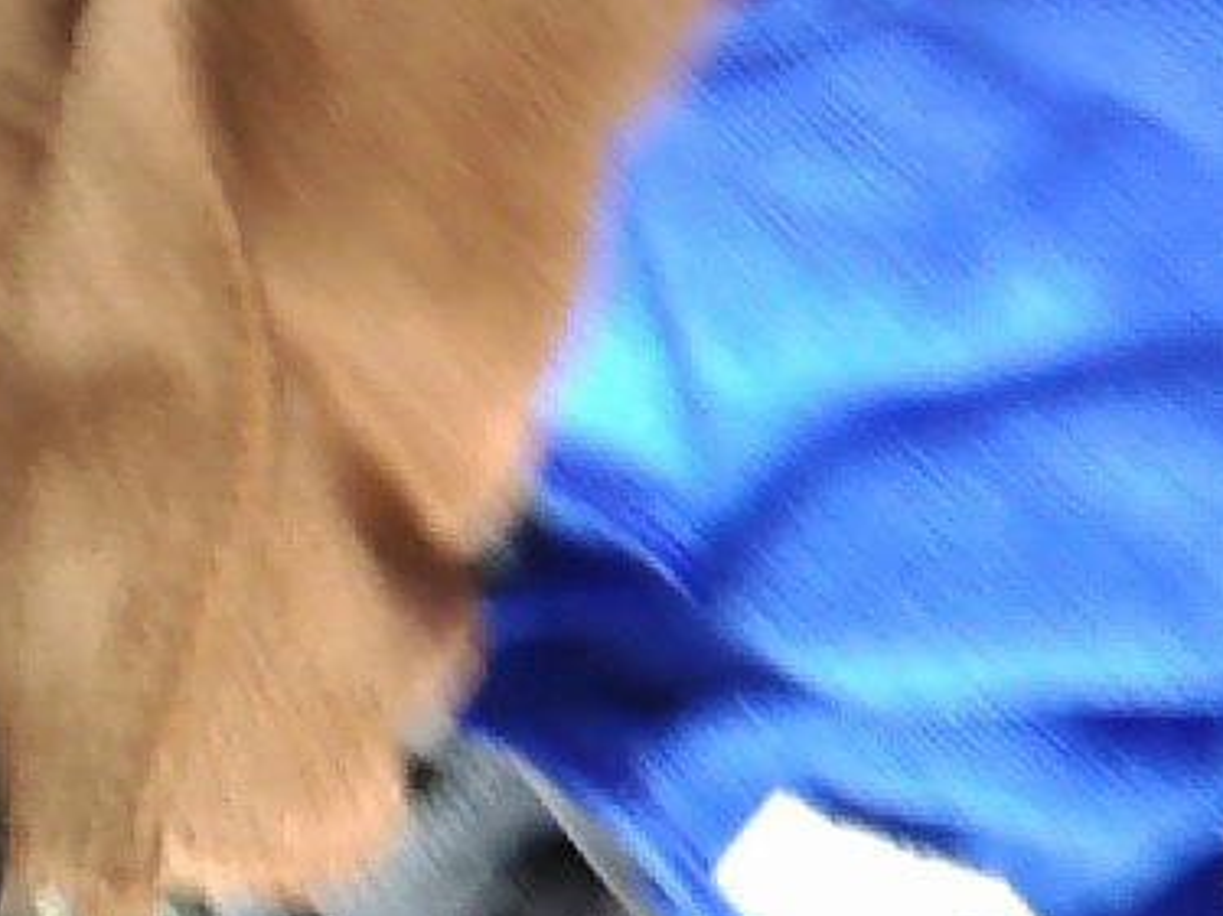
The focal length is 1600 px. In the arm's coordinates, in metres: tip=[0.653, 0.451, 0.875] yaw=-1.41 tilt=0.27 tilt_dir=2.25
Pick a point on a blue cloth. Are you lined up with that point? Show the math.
Blue cloth: at (1133, 285)
Going straight down, the gripper lands at: (779, 318)
Offset right in the image ≈ 0.038 m
Offset up in the image ≈ 0.009 m
Image right, in the arm's axes = (cos(yaw), sin(yaw)) = (cos(-1.41), sin(-1.41)) = (0.160, -0.987)
Image up, in the arm's axes = (-sin(yaw), cos(yaw)) = (0.987, 0.160)
Move = offset right * image right + offset up * image up = 0.038 * (0.160, -0.987) + 0.009 * (0.987, 0.160) = (0.015, -0.036) m
New position = tip + move = (0.653, 0.451) + (0.015, -0.036) = (0.668, 0.415) m
Distance to move = sqrt(0.015^2 + (-0.036)^2) = 0.039 m
Lined up (within 0.02 m)? 0.039 >= 0.02, so no
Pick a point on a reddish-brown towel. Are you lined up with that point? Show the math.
Reddish-brown towel: at (249, 216)
Going straight down, the gripper lands at: (779, 318)
Offset right in the image ≈ -0.044 m
Offset up in the image ≈ 0.025 m
Image right, in the arm's axes = (cos(yaw), sin(yaw)) = (cos(-1.41), sin(-1.41)) = (0.160, -0.987)
Image up, in the arm's axes = (-sin(yaw), cos(yaw)) = (0.987, 0.160)
Move = offset right * image right + offset up * image up = -0.044 * (0.160, -0.987) + 0.025 * (0.987, 0.160) = (0.018, 0.047) m
New position = tip + move = (0.653, 0.451) + (0.018, 0.047) = (0.671, 0.498) m
Distance to move = sqrt(0.018^2 + 0.047^2) = 0.050 m
Lined up (within 0.02 m)? 0.050 >= 0.02, so no
